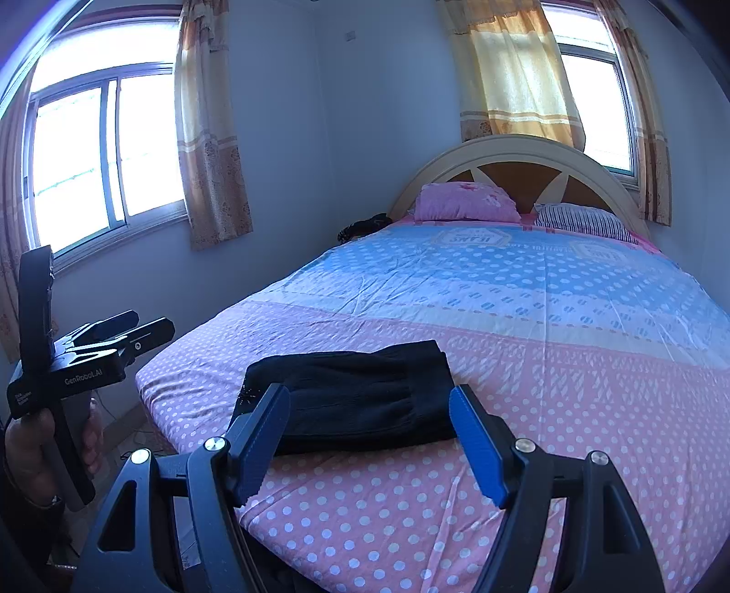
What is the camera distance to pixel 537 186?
1402 millimetres

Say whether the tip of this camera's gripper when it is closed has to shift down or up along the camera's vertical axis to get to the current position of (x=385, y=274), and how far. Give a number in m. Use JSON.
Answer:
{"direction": "up", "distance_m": 0.149}

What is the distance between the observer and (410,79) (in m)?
1.469

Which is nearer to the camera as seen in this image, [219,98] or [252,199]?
[219,98]

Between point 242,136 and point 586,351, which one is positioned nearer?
point 586,351

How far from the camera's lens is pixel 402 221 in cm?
163.3

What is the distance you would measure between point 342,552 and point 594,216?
1.713 m

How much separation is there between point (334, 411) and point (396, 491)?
4.54 inches

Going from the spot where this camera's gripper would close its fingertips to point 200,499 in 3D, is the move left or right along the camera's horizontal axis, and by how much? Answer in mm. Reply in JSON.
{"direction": "left", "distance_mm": 42}

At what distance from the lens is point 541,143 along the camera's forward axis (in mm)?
1249

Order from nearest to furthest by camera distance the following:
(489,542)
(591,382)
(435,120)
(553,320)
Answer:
(489,542) < (591,382) < (553,320) < (435,120)

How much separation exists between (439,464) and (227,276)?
59.77 inches

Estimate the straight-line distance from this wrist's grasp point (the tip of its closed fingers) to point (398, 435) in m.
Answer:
0.176

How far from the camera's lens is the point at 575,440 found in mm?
231

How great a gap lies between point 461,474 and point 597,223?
5.086ft

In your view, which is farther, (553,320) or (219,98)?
(219,98)

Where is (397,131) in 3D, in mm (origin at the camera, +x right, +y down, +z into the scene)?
(211, -1337, 1728)

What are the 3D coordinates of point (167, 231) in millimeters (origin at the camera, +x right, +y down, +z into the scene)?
(-1010, -419, 1101)

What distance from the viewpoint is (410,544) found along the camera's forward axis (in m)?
0.183

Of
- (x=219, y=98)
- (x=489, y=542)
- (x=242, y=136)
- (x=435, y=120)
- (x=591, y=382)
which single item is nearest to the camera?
(x=489, y=542)

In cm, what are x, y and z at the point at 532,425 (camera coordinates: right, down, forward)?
(19.5, 13.1, 27.4)

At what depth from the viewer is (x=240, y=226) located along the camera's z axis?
1.431 metres

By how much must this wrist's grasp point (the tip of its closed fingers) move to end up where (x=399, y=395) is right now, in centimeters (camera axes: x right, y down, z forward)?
(3.6, 5.7, 18.7)

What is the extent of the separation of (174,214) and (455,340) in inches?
57.77

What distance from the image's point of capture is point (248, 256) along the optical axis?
1.541 metres

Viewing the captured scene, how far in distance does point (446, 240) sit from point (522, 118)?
1.183m

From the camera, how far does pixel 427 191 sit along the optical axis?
146.4 cm
